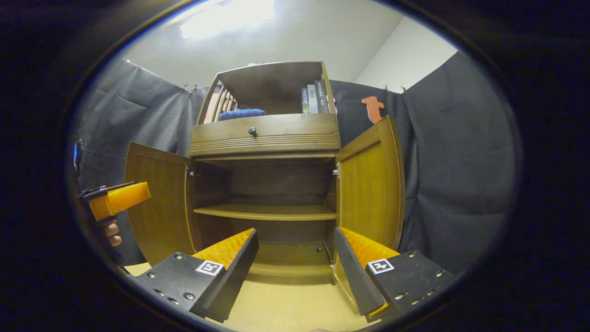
Query: Identify whichever of point 210,70 and the blue cloth at 242,113 lies farther from the camera. Tell me briefly.
Result: Point 210,70 is further away.
Query: how far is it the blue cloth at 242,113 to the brown wooden shoe cabinet at 267,133
Use cm. Roughly is fine. Tell me briefly.
Result: I'd say 16 cm.
Query: Please report the distance between the lens and the brown wooden shoe cabinet at 267,133. Use cm. Roughly is fine. Tell me briefly.
Result: Maybe 46 cm.
Query: Depth-wise, which is further back, point 371,120 or point 396,216? Tell me briefly.
Result: I think point 371,120.
Query: What's the range from the camera to point 309,247? Use cm. Roughly is fine. Tell me briefly.
Result: 71 cm, roughly.
Query: How far is point 210,178 from me, looking through this camera? Use cm. Roughly is fine. Tell me briefly.
Result: About 58 cm.
Query: What distance is point 362,197 from the camera at? Use cm. Roughly is fine. Tell me briefly.
Result: I'd say 29 cm.
Query: Find the distance between point 313,149 and the camera. Use cm. Roughly is fine. Tell me briefly.
Result: Around 45 cm.
